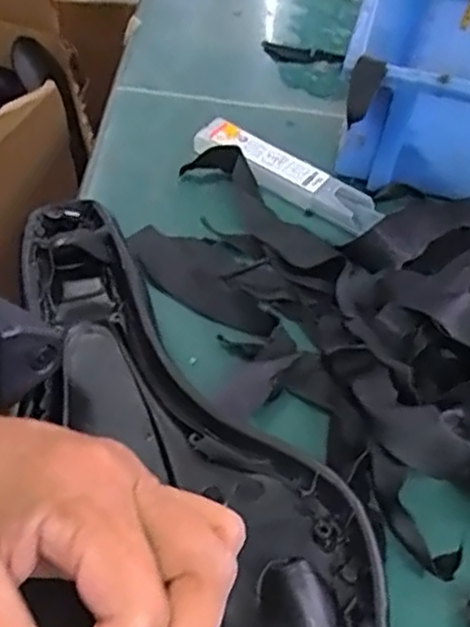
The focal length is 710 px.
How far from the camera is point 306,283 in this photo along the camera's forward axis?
0.363m

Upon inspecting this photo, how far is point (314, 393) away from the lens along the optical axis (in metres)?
0.326

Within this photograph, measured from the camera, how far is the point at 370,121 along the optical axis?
0.391 metres

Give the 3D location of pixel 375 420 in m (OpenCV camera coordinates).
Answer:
(0.059, 0.046, 0.297)

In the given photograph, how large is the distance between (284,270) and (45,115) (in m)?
0.448

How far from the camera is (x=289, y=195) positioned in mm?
406

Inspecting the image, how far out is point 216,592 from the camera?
0.187 meters

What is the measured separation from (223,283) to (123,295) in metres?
0.066

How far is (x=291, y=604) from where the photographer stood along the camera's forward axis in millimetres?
218

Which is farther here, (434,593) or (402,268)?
(402,268)

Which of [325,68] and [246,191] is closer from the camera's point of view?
[246,191]

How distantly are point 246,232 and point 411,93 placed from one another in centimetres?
11.0

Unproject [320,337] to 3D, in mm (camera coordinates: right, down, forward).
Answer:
(42, 12, 349)

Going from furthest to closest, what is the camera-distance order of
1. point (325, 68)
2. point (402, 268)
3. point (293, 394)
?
1. point (325, 68)
2. point (402, 268)
3. point (293, 394)

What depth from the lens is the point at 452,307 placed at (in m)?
0.342

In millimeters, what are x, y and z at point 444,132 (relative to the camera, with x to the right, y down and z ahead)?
(113, -98, 385)

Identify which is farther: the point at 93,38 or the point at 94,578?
the point at 93,38

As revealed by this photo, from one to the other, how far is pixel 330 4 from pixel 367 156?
0.643 ft

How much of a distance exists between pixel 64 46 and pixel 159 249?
22.30 inches

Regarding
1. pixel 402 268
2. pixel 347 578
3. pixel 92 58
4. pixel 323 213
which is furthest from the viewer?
pixel 92 58

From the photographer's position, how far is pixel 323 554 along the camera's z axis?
0.237 m

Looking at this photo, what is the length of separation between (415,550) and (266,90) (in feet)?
1.081

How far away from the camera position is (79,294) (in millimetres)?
316
